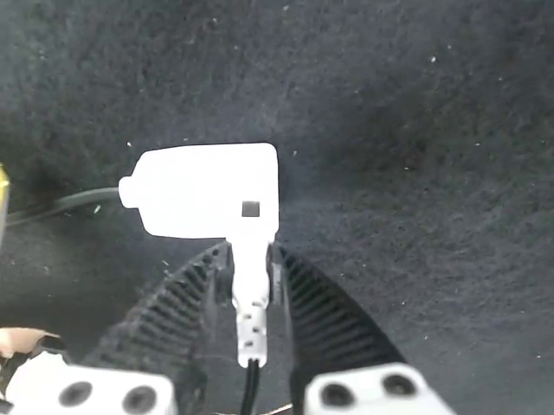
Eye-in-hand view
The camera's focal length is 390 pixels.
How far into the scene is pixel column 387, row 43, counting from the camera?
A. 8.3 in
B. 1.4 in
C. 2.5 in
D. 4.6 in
D
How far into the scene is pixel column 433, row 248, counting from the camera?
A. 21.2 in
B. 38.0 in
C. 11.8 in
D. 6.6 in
D
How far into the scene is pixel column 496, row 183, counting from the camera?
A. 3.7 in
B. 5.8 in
B
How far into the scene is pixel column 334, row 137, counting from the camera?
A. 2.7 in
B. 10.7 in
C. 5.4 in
C
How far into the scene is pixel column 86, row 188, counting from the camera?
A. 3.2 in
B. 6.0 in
B
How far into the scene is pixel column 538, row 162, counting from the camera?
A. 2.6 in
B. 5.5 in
B
